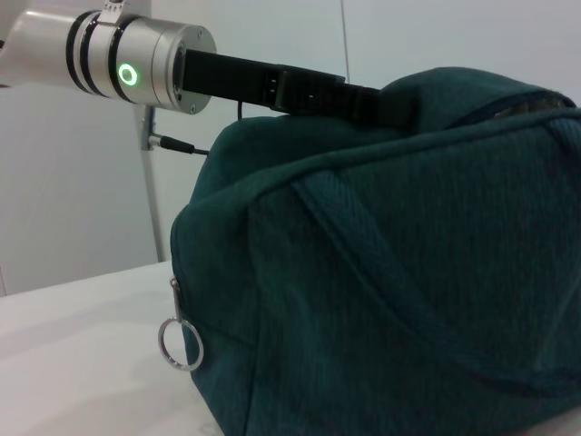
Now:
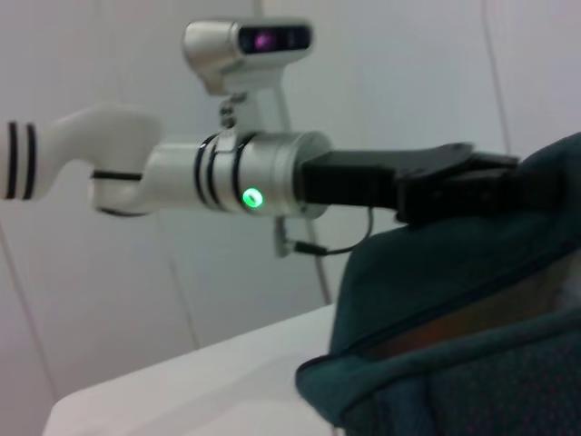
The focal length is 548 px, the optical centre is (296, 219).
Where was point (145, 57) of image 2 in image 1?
out of view
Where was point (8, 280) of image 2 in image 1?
out of view
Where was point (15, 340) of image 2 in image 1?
out of view
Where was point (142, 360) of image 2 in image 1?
out of view
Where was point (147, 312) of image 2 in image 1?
out of view
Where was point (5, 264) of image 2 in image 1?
out of view
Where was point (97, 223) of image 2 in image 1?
out of view
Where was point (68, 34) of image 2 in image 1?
out of view
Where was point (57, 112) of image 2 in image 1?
out of view
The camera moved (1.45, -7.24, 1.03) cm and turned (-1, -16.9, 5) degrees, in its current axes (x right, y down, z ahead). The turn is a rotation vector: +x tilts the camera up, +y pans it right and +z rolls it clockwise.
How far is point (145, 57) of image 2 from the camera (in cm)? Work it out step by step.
In image 1: out of view, so can't triangulate
Depth ≈ 128.0 cm
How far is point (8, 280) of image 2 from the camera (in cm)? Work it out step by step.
In image 1: out of view, so can't triangulate
Depth ≈ 129.3 cm
